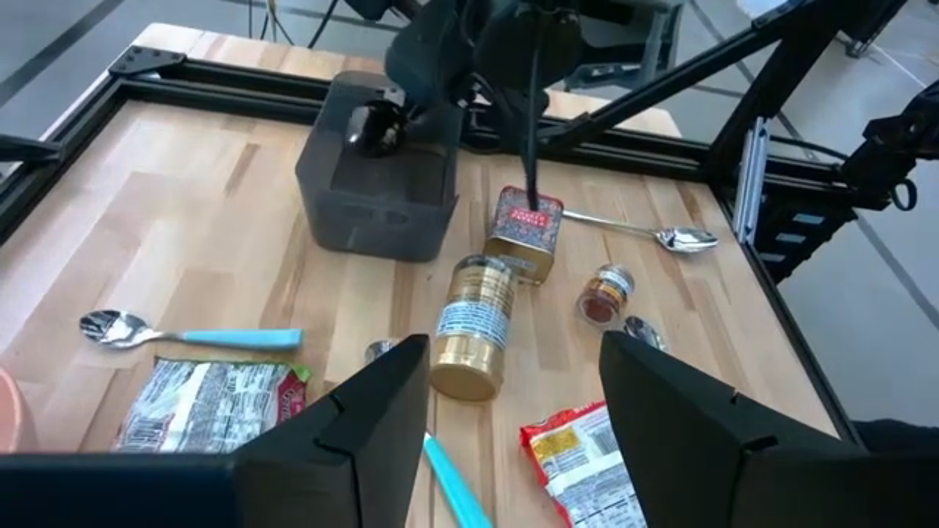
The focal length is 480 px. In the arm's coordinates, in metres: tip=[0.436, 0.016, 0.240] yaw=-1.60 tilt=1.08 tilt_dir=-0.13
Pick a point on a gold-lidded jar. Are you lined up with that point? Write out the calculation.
Gold-lidded jar: at (471, 342)
Where the gripper would land if lowered vertically: below the picture
Error right in the picture ~ 0.023 m
Error up in the picture ~ 0.131 m
Picture right, in the arm's axes = (cos(yaw), sin(yaw)) = (cos(-1.60), sin(-1.60)) = (-0.029, -1.000)
Picture up, in the arm's axes = (-sin(yaw), cos(yaw)) = (1.000, -0.029)
Move = error right * picture right + error up * picture up = 0.023 * (-0.029, -1.000) + 0.131 * (1.000, -0.029) = (0.130, -0.027) m
Target = tip + move = (0.436, 0.016) + (0.130, -0.027) = (0.566, -0.011) m
Distance to move = sqrt(0.130**2 + (-0.027)**2) = 0.133 m
Lined up (within 0.02 m)? 0.133 >= 0.02, so no
